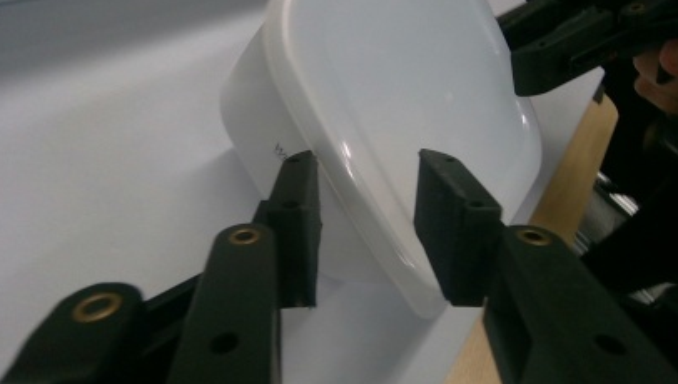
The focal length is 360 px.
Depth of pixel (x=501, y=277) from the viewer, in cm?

About 7.1 cm.

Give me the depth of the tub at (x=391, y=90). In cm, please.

The camera is 14.9 cm from the tub at (x=391, y=90).

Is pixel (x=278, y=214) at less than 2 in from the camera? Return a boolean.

false

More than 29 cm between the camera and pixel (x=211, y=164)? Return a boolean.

false

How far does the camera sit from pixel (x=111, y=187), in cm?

It's roughly 14.6 cm from the lens.

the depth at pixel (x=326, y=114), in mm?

The depth is 108 mm.

